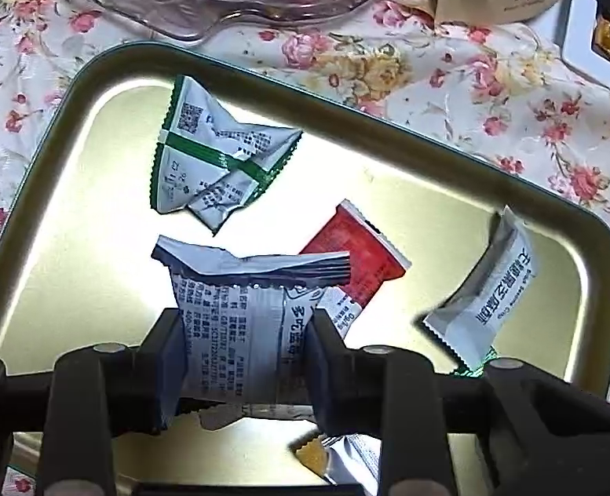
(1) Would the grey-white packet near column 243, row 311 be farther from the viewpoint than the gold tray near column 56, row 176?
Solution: No
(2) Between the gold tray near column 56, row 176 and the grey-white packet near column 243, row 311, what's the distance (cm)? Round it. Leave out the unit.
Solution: 18
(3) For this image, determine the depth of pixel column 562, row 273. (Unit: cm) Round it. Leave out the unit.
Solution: 32
